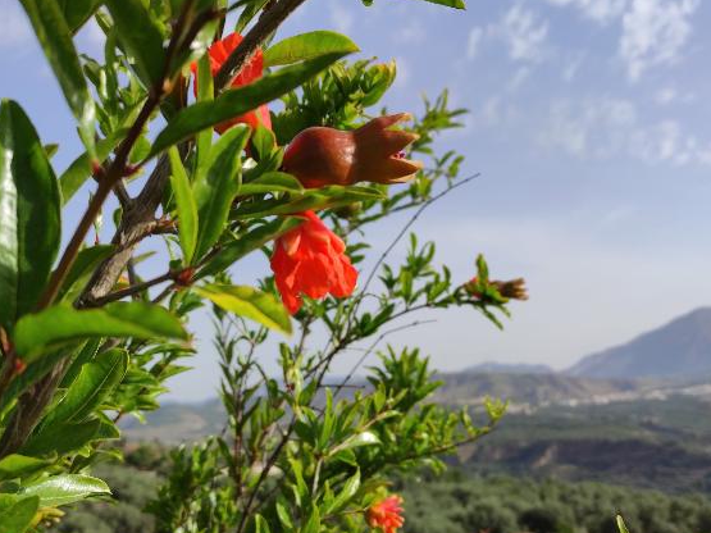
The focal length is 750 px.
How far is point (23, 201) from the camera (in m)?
0.193
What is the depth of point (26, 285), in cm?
18.9
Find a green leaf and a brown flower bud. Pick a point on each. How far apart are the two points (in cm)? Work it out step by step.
Green leaf: pixel (53, 35), depth ≈ 18.2 cm
Brown flower bud: pixel (352, 154), depth ≈ 25.0 cm
Offset in the image plane ≈ 6.9 cm
Depth offset = 25.0 - 18.2 = 6.8 cm
Total distance = √(offset in the image plane² + depth offset²) = √(6.9² + 6.8²) = 9.7 cm
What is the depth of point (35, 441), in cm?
21.2
